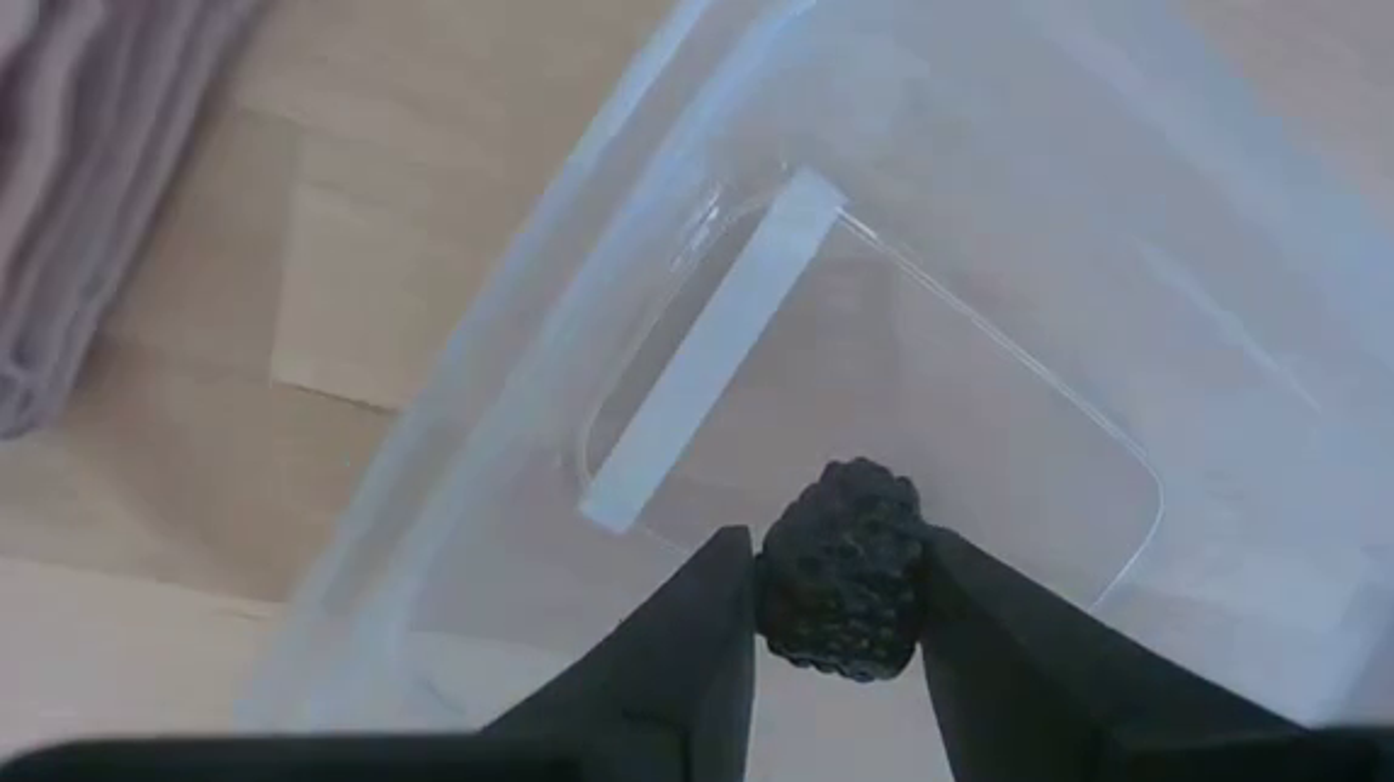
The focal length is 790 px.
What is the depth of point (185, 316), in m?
0.143
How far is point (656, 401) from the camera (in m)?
0.159
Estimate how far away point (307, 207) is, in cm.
14.0
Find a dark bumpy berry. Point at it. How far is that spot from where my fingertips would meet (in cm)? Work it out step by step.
Where the fingertips would meet: at (855, 573), depth ≈ 10.9 cm
Dark bumpy berry: at (846, 576), depth ≈ 9.3 cm
Forward = object depth - fingertip depth = 9.3 - 10.9 = -1.6 cm
Right of the fingertips ≈ -0.3 cm
Down from the fingertips ≈ -0.2 cm
Distance = √(forward² + right² + down²) = √((-1.6)² + (-0.3)² + (-0.2)²) = 1.6 cm
